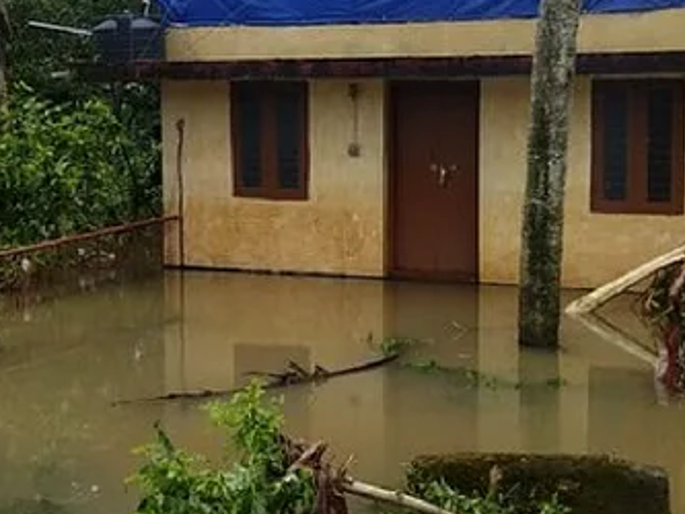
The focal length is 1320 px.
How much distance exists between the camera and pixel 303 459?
15.1 feet

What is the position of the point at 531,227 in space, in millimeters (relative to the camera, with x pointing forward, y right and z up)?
(11353, 1625, 258)

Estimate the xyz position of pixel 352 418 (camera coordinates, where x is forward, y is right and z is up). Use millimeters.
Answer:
(9202, 70, -1120)

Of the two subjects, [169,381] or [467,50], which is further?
[467,50]

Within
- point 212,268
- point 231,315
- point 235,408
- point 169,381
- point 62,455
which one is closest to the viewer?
point 235,408

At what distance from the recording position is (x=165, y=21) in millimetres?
16341

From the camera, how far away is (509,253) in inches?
592

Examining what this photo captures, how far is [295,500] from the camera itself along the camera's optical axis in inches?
178

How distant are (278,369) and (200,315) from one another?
2.76 meters

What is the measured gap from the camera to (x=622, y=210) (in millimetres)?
14280

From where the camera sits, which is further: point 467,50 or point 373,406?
point 467,50

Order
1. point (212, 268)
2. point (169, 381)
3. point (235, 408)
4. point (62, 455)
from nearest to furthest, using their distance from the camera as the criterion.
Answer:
point (235, 408)
point (62, 455)
point (169, 381)
point (212, 268)

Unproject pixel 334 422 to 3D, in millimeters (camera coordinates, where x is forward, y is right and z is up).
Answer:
(9083, -58, -1134)

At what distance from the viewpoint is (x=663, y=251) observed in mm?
14149

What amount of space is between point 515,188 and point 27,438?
7549 mm

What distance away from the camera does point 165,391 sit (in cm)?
1006

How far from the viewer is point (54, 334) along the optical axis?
1248 centimetres

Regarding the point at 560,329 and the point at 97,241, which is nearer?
the point at 560,329

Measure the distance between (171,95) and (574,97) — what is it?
203 inches

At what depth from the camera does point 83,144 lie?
15.0 m

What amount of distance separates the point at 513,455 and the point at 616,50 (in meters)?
8.26

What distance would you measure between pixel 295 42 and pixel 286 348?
205 inches

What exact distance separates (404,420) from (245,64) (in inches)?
284
